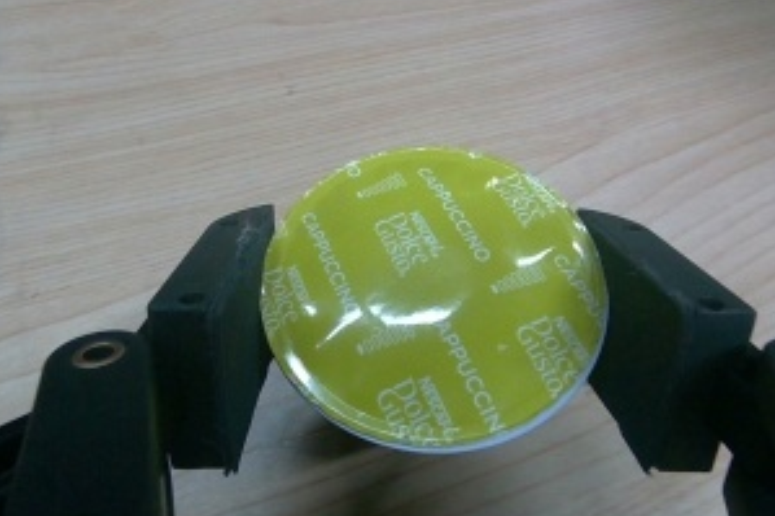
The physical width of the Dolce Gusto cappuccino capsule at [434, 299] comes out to 1.9 inches.
